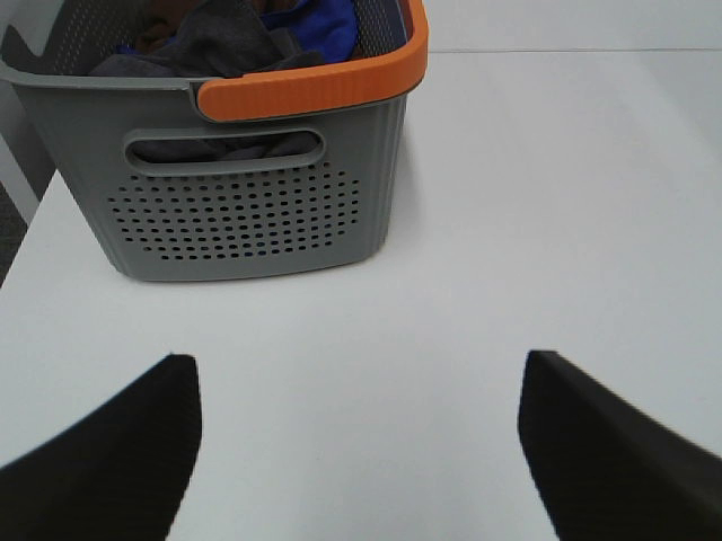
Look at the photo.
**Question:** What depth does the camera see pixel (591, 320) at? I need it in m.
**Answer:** About 0.44 m from the camera.

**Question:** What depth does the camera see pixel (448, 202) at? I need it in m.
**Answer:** About 0.53 m from the camera.

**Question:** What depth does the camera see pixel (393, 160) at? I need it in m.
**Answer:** About 0.40 m from the camera.

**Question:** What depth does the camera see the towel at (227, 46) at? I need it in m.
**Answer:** About 0.47 m from the camera.

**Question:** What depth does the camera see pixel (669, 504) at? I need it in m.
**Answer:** About 0.07 m from the camera.

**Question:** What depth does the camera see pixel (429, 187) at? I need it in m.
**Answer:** About 0.54 m from the camera.

